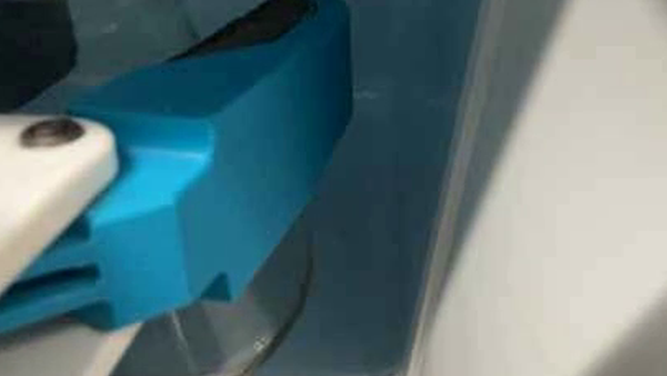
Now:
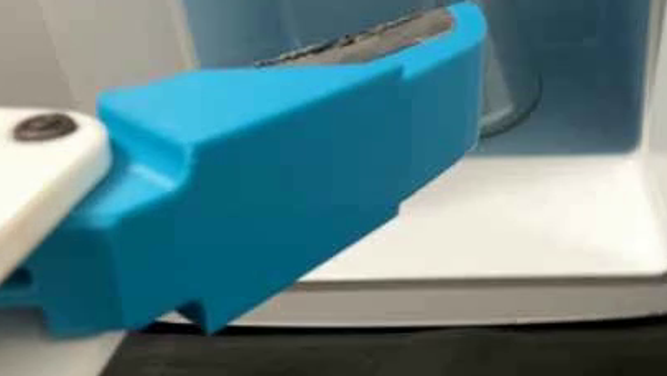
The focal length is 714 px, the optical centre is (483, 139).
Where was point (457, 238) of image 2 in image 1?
out of view
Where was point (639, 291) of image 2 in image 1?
out of view
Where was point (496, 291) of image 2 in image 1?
out of view
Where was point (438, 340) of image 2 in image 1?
out of view
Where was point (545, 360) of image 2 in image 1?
out of view
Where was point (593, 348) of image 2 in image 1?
out of view
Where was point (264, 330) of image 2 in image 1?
out of view
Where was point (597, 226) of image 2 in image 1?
out of view
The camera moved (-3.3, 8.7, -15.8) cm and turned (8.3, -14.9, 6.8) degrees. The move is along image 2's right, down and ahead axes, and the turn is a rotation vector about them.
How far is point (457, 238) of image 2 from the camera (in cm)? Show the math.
In image 1: out of view, so can't triangulate
Depth ≈ 29.8 cm
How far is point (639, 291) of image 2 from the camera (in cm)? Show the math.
In image 1: out of view, so can't triangulate
Depth ≈ 27.9 cm
